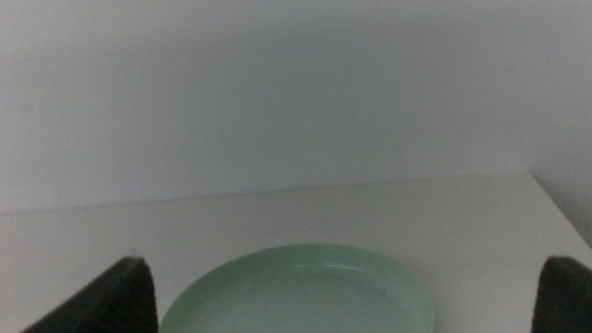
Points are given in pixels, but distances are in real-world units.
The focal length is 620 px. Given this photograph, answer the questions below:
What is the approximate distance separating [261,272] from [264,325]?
0.207 ft

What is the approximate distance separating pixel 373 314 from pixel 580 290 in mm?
367

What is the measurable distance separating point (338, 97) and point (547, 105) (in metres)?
0.21

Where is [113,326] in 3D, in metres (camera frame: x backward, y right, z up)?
(-0.098, -0.028, -0.024)

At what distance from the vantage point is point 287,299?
482mm

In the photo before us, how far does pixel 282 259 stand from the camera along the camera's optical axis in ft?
1.70

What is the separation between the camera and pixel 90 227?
63.1cm

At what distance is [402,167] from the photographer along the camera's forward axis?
0.67m

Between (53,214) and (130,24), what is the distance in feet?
0.71

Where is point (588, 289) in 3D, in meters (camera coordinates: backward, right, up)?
(-0.100, 0.047, -0.020)

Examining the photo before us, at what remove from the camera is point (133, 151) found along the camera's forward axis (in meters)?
0.67

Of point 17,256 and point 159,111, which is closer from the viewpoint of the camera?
point 17,256

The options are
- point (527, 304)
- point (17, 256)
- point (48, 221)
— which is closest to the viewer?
point (527, 304)

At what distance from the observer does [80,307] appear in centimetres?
9.6

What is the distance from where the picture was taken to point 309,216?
614 millimetres

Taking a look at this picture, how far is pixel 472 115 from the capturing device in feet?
2.10

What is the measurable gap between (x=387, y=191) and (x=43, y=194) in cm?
37.4

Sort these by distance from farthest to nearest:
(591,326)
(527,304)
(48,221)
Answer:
(48,221)
(527,304)
(591,326)

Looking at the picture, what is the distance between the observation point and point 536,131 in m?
0.65

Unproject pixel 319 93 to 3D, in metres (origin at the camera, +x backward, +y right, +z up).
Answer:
(-0.638, 0.024, 0.075)

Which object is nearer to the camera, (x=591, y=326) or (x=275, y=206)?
(x=591, y=326)

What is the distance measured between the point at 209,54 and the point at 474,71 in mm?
268
